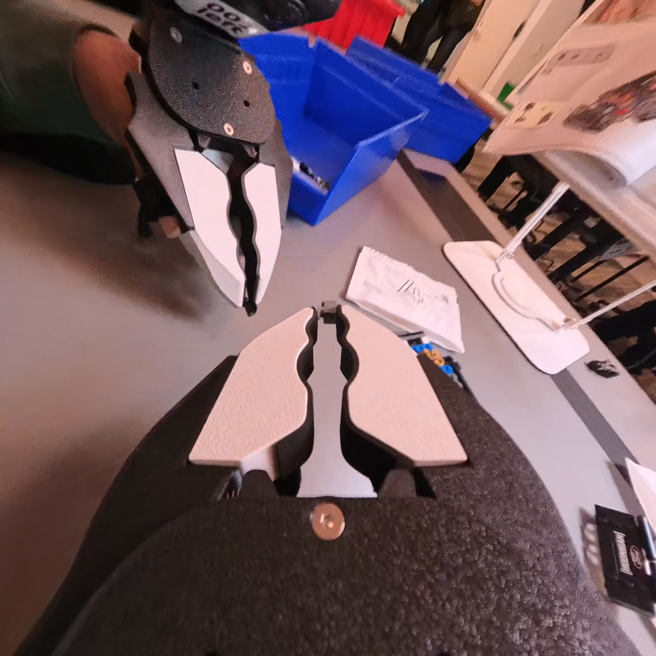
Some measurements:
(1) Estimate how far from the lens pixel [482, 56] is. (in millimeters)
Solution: 4185 mm
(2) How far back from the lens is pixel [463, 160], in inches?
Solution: 88.2 in
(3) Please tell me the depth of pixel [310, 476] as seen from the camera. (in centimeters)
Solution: 17.8 cm
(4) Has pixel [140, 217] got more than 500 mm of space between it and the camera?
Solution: no
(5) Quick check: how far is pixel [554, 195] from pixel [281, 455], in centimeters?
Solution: 44.7 cm
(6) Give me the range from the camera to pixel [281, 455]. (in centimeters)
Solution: 6.8 cm
